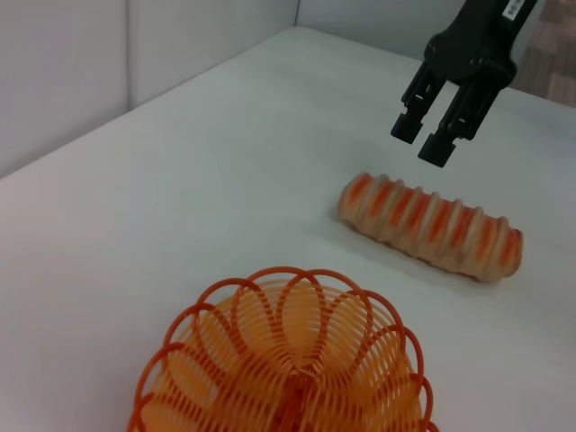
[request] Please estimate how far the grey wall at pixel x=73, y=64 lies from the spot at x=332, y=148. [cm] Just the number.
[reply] 24.2
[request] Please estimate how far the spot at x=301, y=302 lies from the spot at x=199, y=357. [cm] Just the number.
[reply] 7.1
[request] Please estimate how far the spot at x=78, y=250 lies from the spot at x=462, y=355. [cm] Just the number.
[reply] 25.7
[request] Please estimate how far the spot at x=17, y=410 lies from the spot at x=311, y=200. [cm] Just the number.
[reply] 26.5
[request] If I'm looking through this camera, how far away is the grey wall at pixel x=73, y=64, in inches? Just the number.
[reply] 17.5
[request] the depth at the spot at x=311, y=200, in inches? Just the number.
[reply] 18.0
